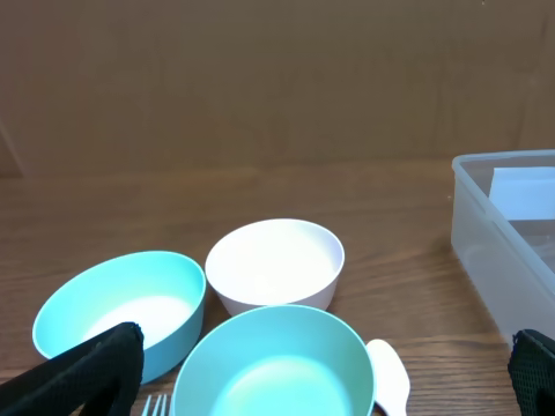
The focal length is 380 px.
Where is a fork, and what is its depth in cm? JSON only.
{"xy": [160, 399], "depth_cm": 26.3}
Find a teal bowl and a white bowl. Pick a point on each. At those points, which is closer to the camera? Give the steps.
Teal bowl: at (280, 364), depth ≈ 27.7 cm
White bowl: at (275, 261), depth ≈ 39.0 cm
Compare the depths: 27.7 < 39.0
Closer to the camera: teal bowl
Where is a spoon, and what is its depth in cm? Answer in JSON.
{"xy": [391, 374], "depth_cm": 27.1}
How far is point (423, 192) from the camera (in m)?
0.523
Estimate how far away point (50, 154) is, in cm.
57.6
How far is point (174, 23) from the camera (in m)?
0.500
